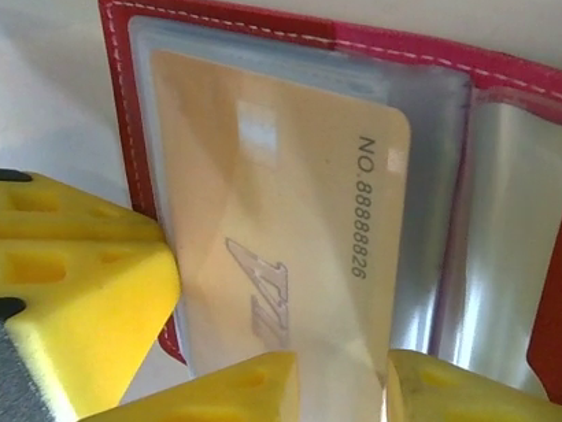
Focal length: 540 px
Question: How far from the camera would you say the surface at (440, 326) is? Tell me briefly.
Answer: 3.4 inches or so.

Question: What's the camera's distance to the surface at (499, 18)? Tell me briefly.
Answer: It's roughly 2.7 inches from the lens.

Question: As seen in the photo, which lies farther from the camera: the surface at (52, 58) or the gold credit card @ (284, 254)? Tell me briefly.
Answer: The surface at (52, 58) is more distant.

